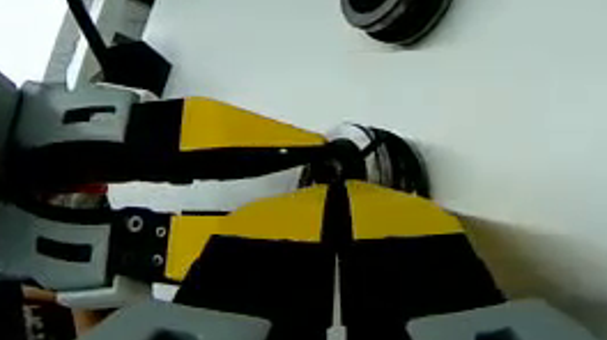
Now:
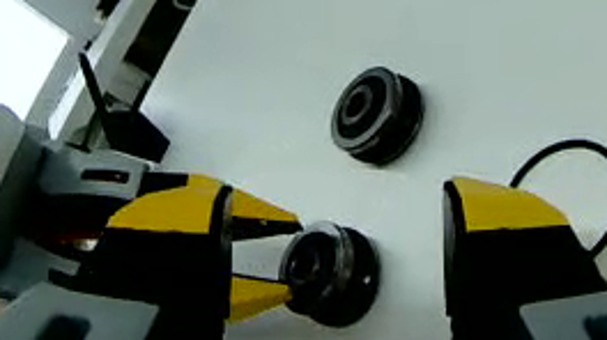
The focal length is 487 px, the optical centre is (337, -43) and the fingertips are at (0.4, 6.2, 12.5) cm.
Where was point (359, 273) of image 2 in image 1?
[401, 183]
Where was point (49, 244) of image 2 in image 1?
[33, 206]
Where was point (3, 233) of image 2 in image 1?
out of view
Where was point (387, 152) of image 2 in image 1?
[416, 26]
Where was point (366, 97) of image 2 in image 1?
out of view
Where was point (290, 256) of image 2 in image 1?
[308, 174]
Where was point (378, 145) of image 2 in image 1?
[404, 16]
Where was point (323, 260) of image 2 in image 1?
[349, 173]
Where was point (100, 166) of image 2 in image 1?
[83, 104]
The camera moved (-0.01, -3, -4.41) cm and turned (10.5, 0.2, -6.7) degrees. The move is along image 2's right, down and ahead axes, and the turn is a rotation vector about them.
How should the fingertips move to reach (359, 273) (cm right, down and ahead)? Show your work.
Same point in image 1: (401, 183)
Lens distortion: too large to triangulate
Depth by eye ~ 15.1 cm
Right of the camera ~ 0.8 cm
Down from the camera ~ 11.6 cm
Offset = (right, down, depth) - fingertips = (0.8, 11.6, 15.1) - (0.4, 6.2, 12.5) = (0.4, 5.4, 2.6) cm
Between the fingers? no
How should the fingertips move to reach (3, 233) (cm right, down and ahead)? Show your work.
Same point in image 1: out of view, so can't triangulate
Depth by eye ~ 14.1 cm
Right of the camera ~ -13.8 cm
Down from the camera ~ 11.4 cm
Offset = (right, down, depth) - fingertips = (-13.8, 11.4, 14.1) - (0.4, 6.2, 12.5) = (-14.2, 5.2, 1.6) cm
Between the fingers? no
